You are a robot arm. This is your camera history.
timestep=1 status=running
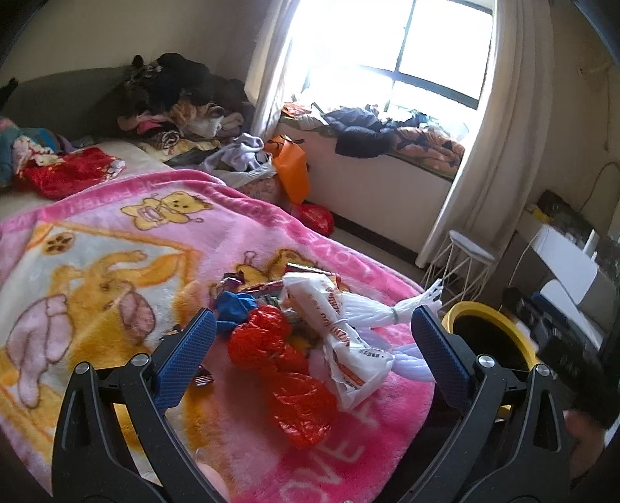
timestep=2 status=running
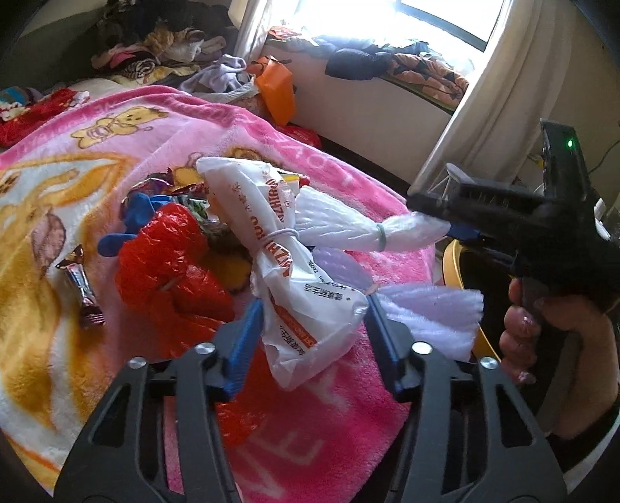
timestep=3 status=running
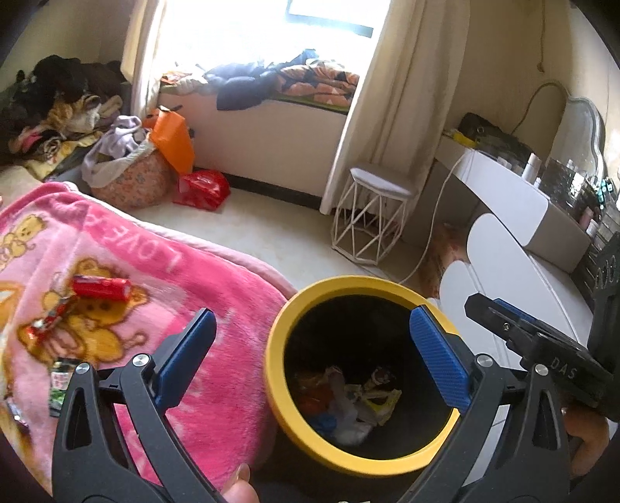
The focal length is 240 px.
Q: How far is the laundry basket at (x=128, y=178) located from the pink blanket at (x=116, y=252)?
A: 1087 mm.
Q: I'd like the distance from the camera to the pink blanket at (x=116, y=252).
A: 279 mm.
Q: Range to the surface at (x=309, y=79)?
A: 1108 mm.
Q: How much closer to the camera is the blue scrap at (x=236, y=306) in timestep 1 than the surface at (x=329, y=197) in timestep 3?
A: 956 mm.
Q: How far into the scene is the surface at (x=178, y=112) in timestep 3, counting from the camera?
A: 1273 mm.
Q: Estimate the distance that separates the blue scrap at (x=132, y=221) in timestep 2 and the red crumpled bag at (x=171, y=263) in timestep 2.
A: 79 mm.
